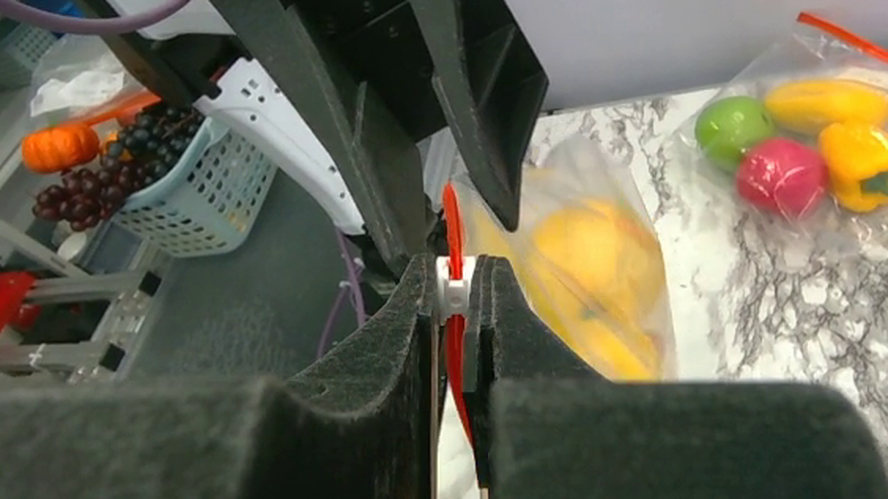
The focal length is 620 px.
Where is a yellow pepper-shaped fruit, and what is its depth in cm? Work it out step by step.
Location: (868, 159)
Opposite edges: (856, 122), (881, 205)
Span in pixels = sqrt((881 - 856)^2 + (205 - 122)^2) = 87 px
Physical span ≈ 8.1 cm
Distance from the camera = focal length * physical span / span in pixels = 620 * 8.1 / 87 = 57.7 cm
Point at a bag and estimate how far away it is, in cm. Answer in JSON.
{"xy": [832, 133], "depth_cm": 59.6}
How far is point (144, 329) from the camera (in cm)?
87.4
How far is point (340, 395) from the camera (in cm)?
6.9
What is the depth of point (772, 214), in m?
0.59
